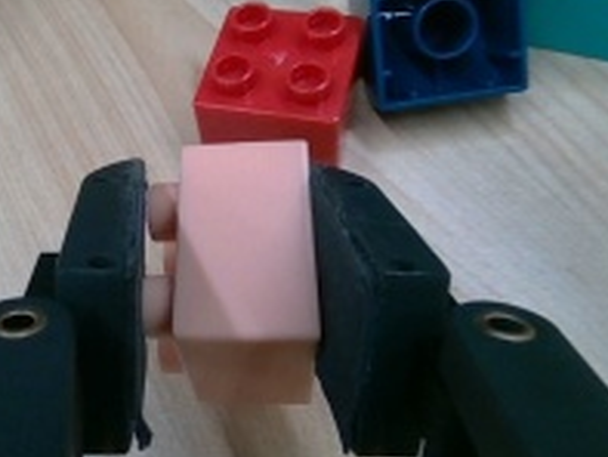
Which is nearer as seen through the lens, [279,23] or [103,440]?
[103,440]

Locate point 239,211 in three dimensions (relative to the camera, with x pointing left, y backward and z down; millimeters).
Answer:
(10, -100, -3)

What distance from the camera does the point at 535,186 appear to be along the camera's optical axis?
0.498ft

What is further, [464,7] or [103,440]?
[464,7]

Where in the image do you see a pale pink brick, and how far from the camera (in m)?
[248, 260], 0.096 m

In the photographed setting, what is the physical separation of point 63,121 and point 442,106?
0.306 ft

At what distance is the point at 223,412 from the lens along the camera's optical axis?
0.127 meters

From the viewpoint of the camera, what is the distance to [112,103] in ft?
0.551

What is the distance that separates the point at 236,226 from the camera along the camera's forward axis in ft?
0.323

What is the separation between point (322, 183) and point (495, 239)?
5.9cm

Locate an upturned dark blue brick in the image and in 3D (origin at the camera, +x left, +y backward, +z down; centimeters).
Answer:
(445, 29), at (-3.1, -15.5, -4.4)

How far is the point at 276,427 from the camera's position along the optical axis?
0.411ft

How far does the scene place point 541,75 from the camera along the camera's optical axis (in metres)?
0.167

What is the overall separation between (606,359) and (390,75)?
7.0 centimetres

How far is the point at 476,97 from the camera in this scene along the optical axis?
0.153 metres

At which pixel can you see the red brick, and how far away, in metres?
(285, 78), 0.145 metres

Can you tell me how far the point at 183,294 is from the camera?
0.306ft

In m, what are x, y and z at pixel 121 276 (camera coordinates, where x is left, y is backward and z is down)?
(0.020, -0.073, 0.005)

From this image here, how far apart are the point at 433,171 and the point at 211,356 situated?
79 mm

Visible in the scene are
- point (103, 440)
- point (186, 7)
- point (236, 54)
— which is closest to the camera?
point (103, 440)
